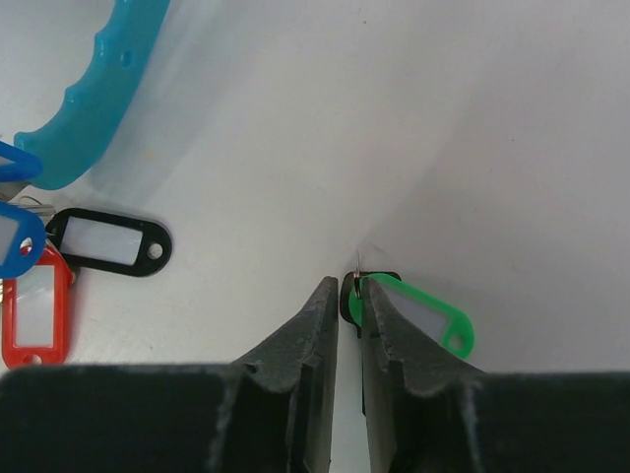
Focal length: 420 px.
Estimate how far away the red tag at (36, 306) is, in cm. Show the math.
Real span ≈ 2.4 cm
Edge pixels: (3, 305), (69, 307)
Span in the image = sqrt((69 - 3)^2 + (307 - 305)^2) = 66 px
Distance = focal length * real span / span in the image = 420 * 2.4 / 66 = 15.3 cm
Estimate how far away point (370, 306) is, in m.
0.114
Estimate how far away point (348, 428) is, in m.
0.150
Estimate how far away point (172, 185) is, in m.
0.169
